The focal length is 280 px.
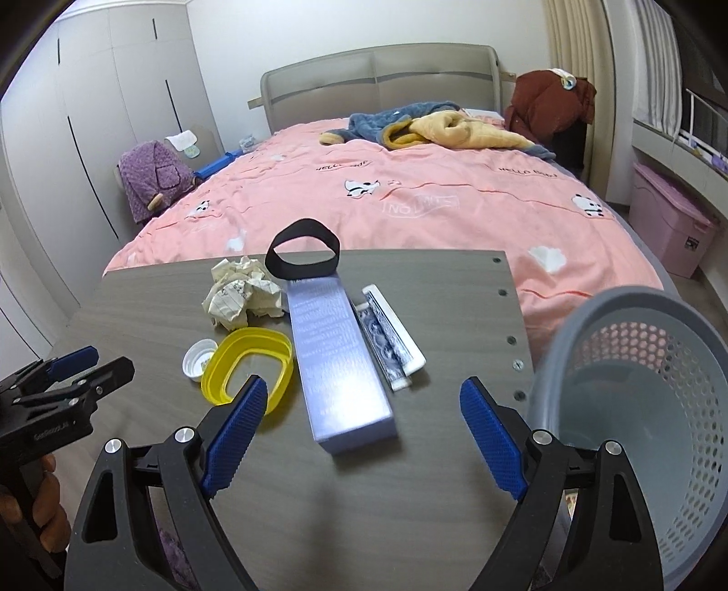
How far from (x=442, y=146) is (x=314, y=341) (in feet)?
3.02

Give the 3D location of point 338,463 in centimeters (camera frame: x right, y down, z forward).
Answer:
(-1.6, 9.5, 14.9)

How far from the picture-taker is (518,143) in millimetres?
799

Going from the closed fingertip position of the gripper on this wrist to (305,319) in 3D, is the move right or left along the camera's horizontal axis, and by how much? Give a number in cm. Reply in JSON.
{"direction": "left", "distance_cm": 4.2}

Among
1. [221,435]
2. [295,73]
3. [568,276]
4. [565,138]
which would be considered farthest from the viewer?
[295,73]

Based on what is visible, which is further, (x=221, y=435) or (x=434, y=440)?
(x=434, y=440)

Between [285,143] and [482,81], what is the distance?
149.3 centimetres

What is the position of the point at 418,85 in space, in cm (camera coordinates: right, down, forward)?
(39.7, -159.9, 154.5)

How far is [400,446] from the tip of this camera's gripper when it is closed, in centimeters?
5.6

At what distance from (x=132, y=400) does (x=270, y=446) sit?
6.88 inches

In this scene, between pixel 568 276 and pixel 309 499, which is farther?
pixel 568 276

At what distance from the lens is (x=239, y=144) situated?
2.19 m

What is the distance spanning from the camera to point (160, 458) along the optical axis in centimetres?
5.5

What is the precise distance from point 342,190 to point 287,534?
2.039 feet

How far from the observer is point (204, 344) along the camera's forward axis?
0.739 feet

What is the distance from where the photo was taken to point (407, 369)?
171 mm

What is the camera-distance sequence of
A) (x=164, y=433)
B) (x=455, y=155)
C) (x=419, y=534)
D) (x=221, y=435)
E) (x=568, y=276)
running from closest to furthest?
1. (x=221, y=435)
2. (x=419, y=534)
3. (x=164, y=433)
4. (x=568, y=276)
5. (x=455, y=155)

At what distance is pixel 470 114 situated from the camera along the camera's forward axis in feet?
4.55

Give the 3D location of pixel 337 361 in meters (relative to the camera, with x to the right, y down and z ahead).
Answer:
(-0.016, 0.033, 0.164)

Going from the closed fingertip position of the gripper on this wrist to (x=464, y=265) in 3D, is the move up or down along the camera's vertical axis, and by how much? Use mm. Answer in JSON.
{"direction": "up", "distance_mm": 74}

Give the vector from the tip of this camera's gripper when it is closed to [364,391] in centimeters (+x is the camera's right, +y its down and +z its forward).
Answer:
(-0.1, 1.0, 1.8)

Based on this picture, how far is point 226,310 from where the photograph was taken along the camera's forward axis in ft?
0.71

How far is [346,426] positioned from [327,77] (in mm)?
2343

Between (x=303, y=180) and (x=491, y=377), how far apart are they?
70.2 cm

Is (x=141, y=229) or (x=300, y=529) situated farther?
(x=141, y=229)

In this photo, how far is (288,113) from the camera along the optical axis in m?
1.81

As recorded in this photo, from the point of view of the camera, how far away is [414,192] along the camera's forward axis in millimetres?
488
